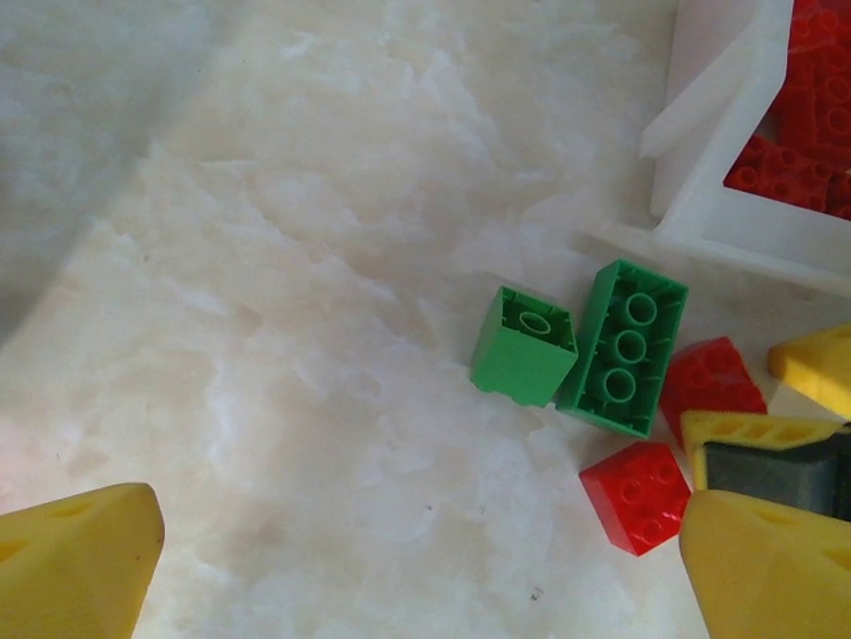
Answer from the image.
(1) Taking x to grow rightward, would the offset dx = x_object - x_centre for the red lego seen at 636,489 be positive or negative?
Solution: positive
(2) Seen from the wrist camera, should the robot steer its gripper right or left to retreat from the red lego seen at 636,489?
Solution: left
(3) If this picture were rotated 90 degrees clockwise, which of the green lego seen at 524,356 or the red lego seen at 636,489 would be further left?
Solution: the red lego
